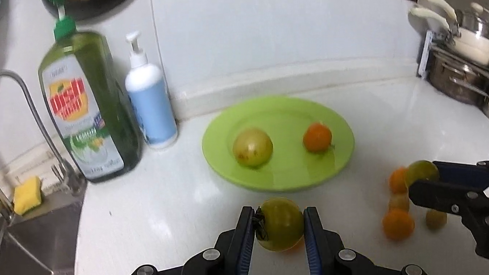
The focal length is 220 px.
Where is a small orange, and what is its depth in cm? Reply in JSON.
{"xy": [318, 137], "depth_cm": 28.5}
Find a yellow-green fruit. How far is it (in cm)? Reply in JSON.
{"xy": [253, 147], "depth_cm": 25.8}
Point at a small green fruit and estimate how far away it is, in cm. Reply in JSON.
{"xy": [280, 224], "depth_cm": 10.6}
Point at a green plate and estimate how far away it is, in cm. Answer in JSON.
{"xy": [281, 179], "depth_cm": 26.1}
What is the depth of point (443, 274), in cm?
16.3
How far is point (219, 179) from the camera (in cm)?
27.8
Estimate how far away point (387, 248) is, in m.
0.198
